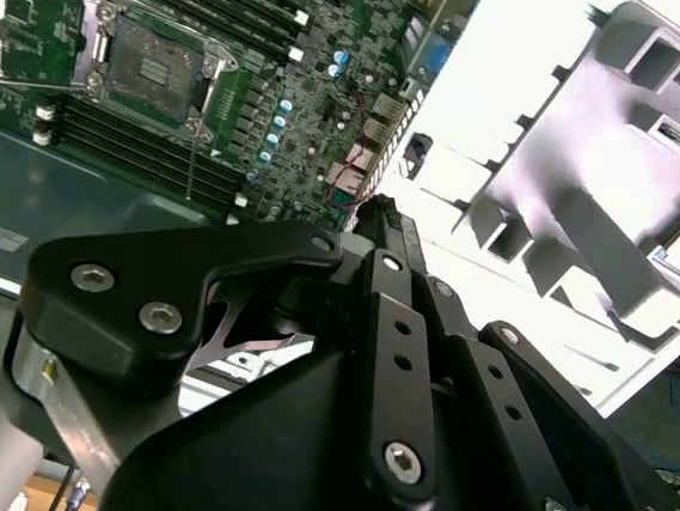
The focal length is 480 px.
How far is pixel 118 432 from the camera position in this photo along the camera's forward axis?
0.226 feet

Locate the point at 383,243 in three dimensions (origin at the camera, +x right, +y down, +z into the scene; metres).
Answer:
(0.013, -0.003, 0.140)

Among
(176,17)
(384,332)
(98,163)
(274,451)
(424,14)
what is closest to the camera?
(274,451)

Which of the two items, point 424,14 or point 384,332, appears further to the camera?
point 424,14

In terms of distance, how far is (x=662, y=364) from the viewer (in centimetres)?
45.8

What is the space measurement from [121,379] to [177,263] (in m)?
0.02

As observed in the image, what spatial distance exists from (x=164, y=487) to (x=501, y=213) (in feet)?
1.11

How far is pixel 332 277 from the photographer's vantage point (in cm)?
11.5

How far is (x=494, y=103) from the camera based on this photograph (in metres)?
0.34

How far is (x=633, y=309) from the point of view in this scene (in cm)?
25.7

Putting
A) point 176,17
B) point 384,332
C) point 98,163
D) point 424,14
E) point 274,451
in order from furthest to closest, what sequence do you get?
point 98,163 > point 176,17 > point 424,14 > point 384,332 > point 274,451

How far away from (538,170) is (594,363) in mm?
227

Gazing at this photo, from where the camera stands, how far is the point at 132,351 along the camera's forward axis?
0.07 meters

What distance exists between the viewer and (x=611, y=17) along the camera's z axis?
30.9 centimetres

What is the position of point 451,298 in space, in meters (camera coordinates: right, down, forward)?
(0.030, 0.012, 0.126)

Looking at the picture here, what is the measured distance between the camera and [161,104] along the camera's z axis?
13.40 inches

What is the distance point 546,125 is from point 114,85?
31.2 cm

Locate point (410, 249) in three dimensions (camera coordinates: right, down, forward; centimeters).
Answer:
(2.1, -0.2, 14.3)

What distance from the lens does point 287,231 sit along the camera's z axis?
0.11 metres

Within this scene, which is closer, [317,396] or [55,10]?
[317,396]

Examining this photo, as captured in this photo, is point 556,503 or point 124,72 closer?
point 556,503

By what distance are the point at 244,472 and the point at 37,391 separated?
4.3 cm
